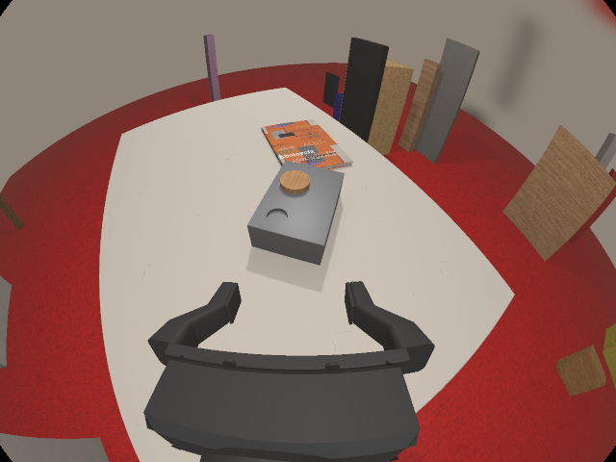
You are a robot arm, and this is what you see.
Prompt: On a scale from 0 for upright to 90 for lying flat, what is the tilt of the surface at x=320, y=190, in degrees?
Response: 90

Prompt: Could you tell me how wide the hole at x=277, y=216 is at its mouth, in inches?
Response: 1.2

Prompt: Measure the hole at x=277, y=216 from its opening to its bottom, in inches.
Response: 0.2

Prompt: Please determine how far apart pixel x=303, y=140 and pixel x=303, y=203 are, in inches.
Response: 10.3

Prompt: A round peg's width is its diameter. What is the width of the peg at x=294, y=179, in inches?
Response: 1.9

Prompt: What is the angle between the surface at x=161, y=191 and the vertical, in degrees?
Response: 90

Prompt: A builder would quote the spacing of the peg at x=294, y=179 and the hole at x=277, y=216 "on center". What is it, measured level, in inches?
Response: 2.9

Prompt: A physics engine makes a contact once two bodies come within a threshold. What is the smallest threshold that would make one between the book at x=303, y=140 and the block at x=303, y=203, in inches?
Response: 0.5

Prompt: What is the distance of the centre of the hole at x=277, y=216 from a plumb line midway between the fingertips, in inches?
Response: 6.7

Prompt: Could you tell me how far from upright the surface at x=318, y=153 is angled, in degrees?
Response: 90

